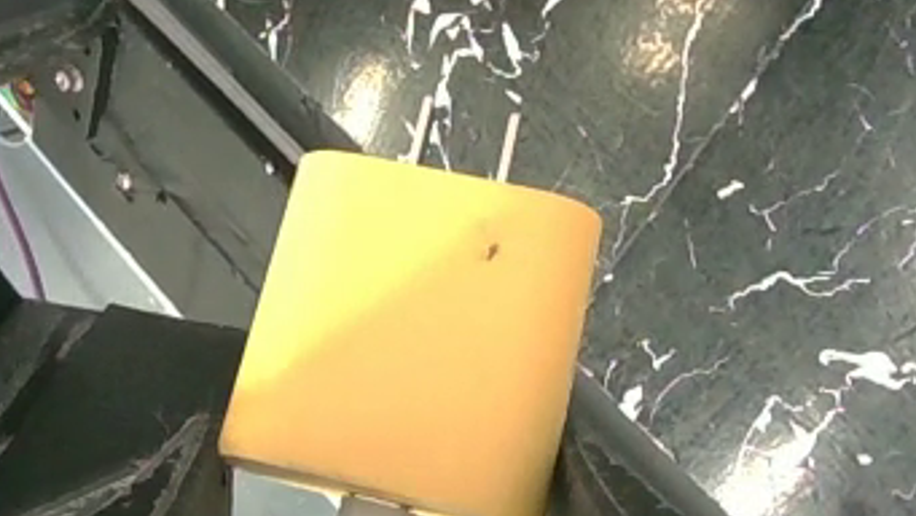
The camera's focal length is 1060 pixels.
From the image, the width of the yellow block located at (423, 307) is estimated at 4 centimeters.
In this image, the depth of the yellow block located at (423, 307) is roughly 13 centimeters.
